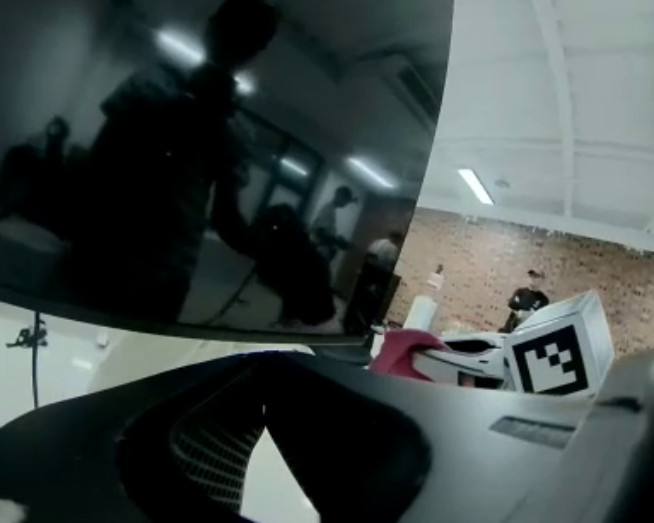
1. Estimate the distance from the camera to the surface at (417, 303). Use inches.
roughly 180 inches
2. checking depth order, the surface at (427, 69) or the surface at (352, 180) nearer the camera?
the surface at (352, 180)
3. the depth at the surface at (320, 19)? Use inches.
roughly 7 inches
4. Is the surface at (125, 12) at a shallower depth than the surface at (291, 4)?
yes
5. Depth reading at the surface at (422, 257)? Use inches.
roughly 189 inches
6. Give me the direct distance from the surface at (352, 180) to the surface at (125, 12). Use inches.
roughly 10 inches
